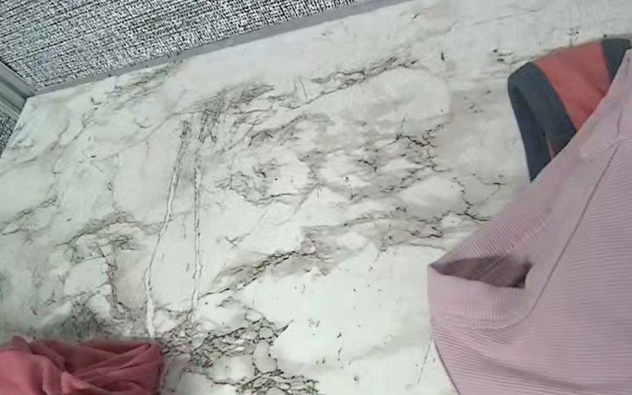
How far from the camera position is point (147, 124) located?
596mm

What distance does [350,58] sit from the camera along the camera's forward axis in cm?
48.4

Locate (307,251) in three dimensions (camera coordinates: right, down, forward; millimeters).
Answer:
(-5, 39, 407)

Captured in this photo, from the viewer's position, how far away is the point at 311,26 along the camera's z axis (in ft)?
1.745

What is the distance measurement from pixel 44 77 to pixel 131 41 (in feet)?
0.619

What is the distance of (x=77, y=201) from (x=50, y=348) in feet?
0.614

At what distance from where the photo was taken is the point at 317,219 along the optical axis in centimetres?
41.7

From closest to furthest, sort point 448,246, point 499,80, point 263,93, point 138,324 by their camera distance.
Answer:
point 448,246 < point 499,80 < point 138,324 < point 263,93

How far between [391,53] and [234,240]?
19.5cm

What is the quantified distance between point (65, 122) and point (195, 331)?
382 millimetres

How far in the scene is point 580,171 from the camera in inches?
10.10

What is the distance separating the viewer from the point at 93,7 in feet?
2.152

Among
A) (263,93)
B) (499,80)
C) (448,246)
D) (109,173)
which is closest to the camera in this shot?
(448,246)

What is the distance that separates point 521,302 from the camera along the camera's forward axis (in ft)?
0.859

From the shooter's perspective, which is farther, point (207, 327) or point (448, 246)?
point (207, 327)

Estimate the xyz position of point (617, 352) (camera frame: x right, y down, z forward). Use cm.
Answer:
(12.4, 6.0, 21.5)

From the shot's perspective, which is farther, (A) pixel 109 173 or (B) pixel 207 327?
(A) pixel 109 173

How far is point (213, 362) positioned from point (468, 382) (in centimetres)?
20.4

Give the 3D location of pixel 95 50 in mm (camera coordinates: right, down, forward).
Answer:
(-275, -169, 715)

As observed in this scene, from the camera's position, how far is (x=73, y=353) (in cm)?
43.7

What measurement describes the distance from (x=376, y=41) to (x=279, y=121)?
10.5 centimetres

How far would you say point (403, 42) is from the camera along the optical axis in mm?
459

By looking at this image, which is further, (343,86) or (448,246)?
(343,86)
